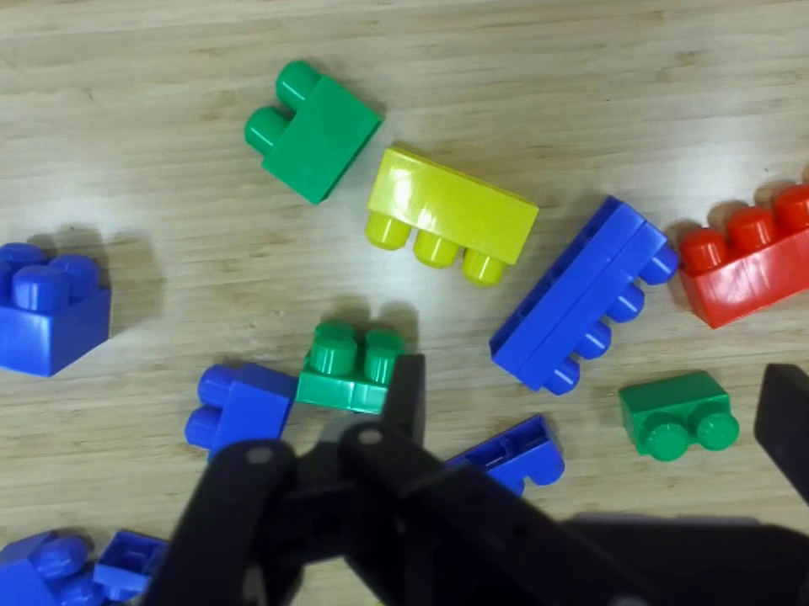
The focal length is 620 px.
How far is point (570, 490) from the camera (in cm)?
46.8
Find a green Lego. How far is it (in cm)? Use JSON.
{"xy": [311, 144], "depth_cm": 34.4}
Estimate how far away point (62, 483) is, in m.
0.434
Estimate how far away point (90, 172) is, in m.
0.373
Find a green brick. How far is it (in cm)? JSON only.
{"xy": [345, 377], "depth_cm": 35.6}
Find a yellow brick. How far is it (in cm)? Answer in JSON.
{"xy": [468, 215], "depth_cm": 36.4}
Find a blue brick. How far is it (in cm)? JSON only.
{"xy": [247, 394], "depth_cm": 38.5}
